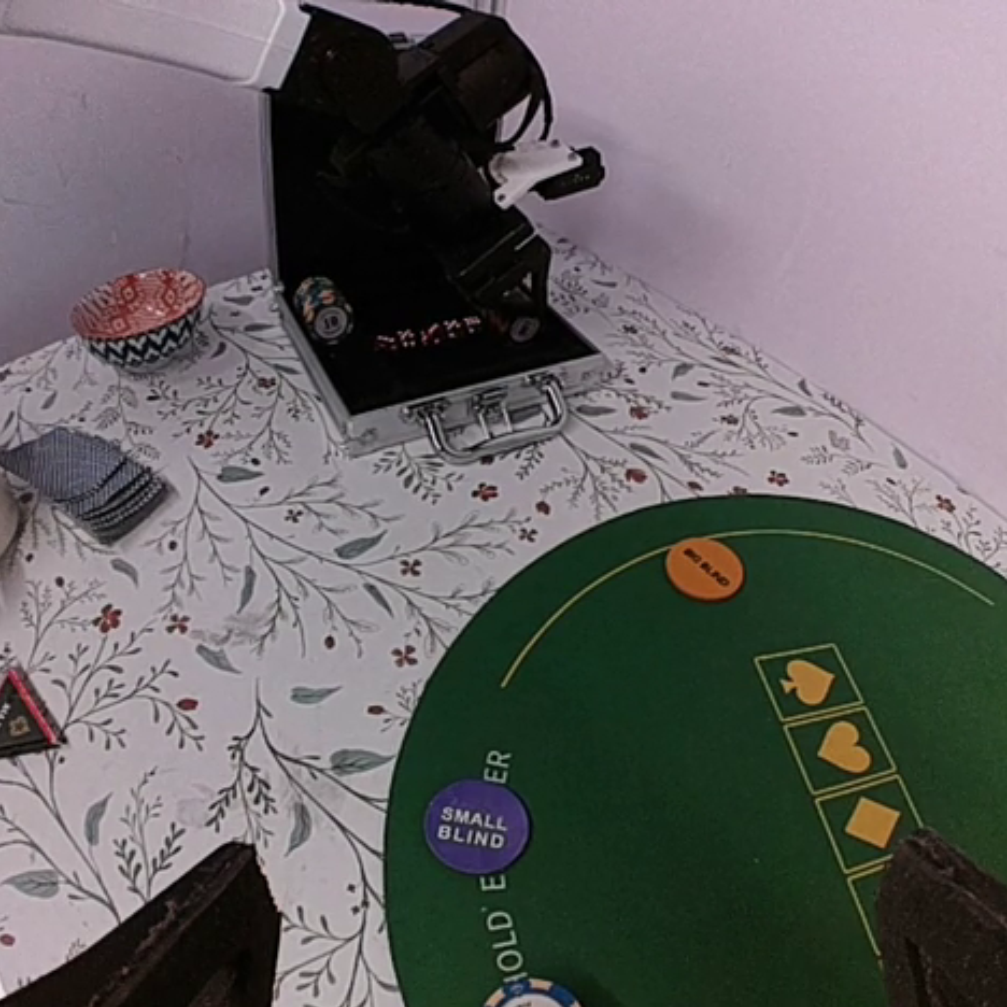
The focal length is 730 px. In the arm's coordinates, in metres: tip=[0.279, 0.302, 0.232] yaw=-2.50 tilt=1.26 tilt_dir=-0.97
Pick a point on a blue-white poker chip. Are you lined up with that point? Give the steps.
Blue-white poker chip: at (528, 1005)
Going straight down, the gripper lands: below the picture
Offset right in the picture ~ 0.006 m
Offset up in the picture ~ 0.011 m
Picture right, in the arm's axes = (cos(yaw), sin(yaw)) = (cos(-2.50), sin(-2.50)) = (-0.801, -0.598)
Picture up, in the arm's axes = (-sin(yaw), cos(yaw)) = (0.598, -0.801)
Move = offset right * picture right + offset up * picture up = 0.006 * (-0.801, -0.598) + 0.011 * (0.598, -0.801) = (0.002, -0.012) m
New position = tip + move = (0.279, 0.302) + (0.002, -0.012) = (0.281, 0.290) m
Distance to move = sqrt(0.002**2 + (-0.012)**2) = 0.012 m
Lined up (within 0.02 m)? 0.012 < 0.02, so yes
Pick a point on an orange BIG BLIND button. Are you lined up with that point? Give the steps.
Orange BIG BLIND button: at (704, 569)
Going straight down, the gripper lands: below the picture
Offset right in the picture ~ 0.109 m
Offset up in the picture ~ 0.265 m
Picture right, in the arm's axes = (cos(yaw), sin(yaw)) = (cos(-2.50), sin(-2.50)) = (-0.801, -0.598)
Picture up, in the arm's axes = (-sin(yaw), cos(yaw)) = (0.598, -0.801)
Move = offset right * picture right + offset up * picture up = 0.109 * (-0.801, -0.598) + 0.265 * (0.598, -0.801) = (0.071, -0.277) m
New position = tip + move = (0.279, 0.302) + (0.071, -0.277) = (0.350, 0.025) m
Distance to move = sqrt(0.071**2 + (-0.277)**2) = 0.286 m
Lined up (within 0.02 m)? 0.286 >= 0.02, so no
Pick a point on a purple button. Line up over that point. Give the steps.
Purple button: at (474, 818)
Going straight down, the gripper lands: below the picture
Offset right in the picture ~ -0.019 m
Offset up in the picture ~ 0.100 m
Picture right, in the arm's axes = (cos(yaw), sin(yaw)) = (cos(-2.50), sin(-2.50)) = (-0.801, -0.598)
Picture up, in the arm's axes = (-sin(yaw), cos(yaw)) = (0.598, -0.801)
Move = offset right * picture right + offset up * picture up = -0.019 * (-0.801, -0.598) + 0.100 * (0.598, -0.801) = (0.075, -0.069) m
New position = tip + move = (0.279, 0.302) + (0.075, -0.069) = (0.354, 0.233) m
Distance to move = sqrt(0.075**2 + (-0.069)**2) = 0.102 m
Lined up before the move (within 0.02 m)? 0.102 >= 0.02, so no
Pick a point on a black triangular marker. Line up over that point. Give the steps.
Black triangular marker: at (11, 721)
Going straight down, the gripper lands: below the picture
Offset right in the picture ~ -0.270 m
Offset up in the picture ~ 0.113 m
Picture right, in the arm's axes = (cos(yaw), sin(yaw)) = (cos(-2.50), sin(-2.50)) = (-0.801, -0.598)
Picture up, in the arm's axes = (-sin(yaw), cos(yaw)) = (0.598, -0.801)
Move = offset right * picture right + offset up * picture up = -0.270 * (-0.801, -0.598) + 0.113 * (0.598, -0.801) = (0.284, 0.071) m
New position = tip + move = (0.279, 0.302) + (0.284, 0.071) = (0.563, 0.373) m
Distance to move = sqrt(0.284**2 + 0.071**2) = 0.293 m
Lined up before the move (within 0.02 m)? 0.293 >= 0.02, so no
